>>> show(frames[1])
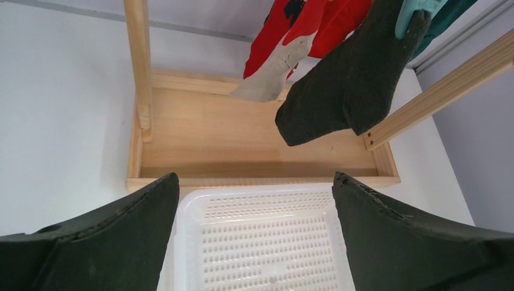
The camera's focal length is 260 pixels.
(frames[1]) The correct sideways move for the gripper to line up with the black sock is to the right.
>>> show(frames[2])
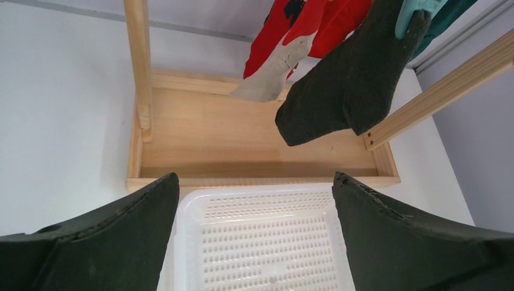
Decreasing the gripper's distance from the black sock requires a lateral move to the right.
